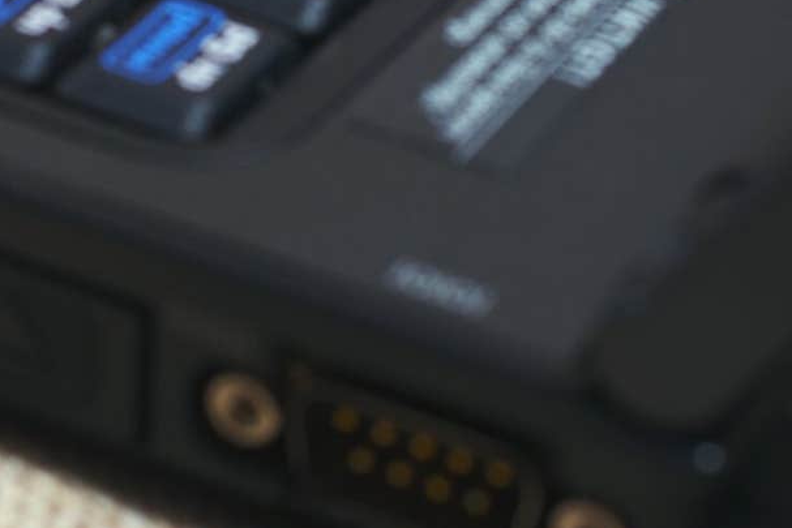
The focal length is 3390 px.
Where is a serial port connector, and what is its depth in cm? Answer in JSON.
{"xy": [410, 469], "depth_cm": 21.5}
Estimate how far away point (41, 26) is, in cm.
22.7
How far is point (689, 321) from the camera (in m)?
0.21
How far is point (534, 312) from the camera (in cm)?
20.9
